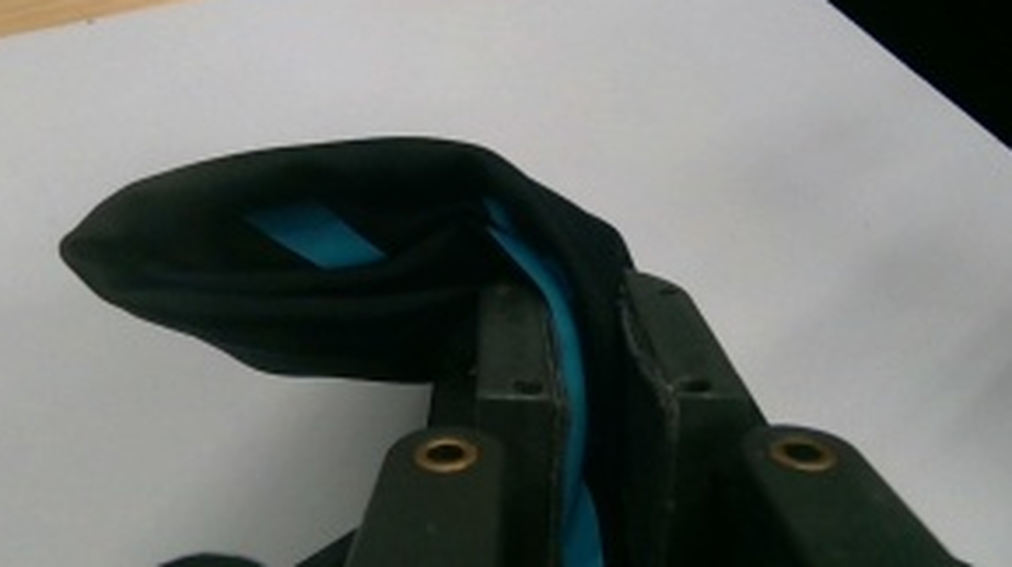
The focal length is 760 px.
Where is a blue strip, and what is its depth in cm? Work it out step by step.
Pixel: (302, 229)
Opposite edges: (272, 207), (368, 264)
Size in the image = √((368 − 272)² + (264 − 207)²) = 112 px
Actual size ≈ 1.8 cm
Depth = focal length × actual size / size in the image = 760 × 1.8 / 112 = 12.2 cm
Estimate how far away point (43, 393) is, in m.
0.23
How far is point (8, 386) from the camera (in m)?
0.22
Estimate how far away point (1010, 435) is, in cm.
30.2
